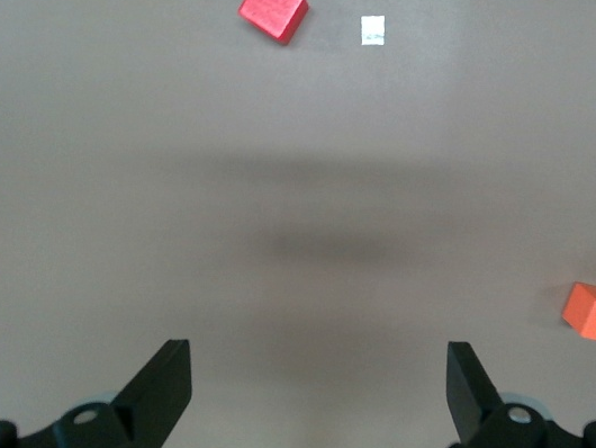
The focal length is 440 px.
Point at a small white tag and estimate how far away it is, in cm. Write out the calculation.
Location: (372, 29)
Endpoints: (373, 16), (373, 45)
Span in pixels = 45 − 16 = 29 px
Physical span ≈ 3.1 cm
Distance = focal length × physical span ÷ span in pixels = 440 × 3.1 ÷ 29 = 47.0 cm
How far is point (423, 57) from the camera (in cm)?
47.8
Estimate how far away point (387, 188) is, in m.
0.51
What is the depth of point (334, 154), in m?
0.50
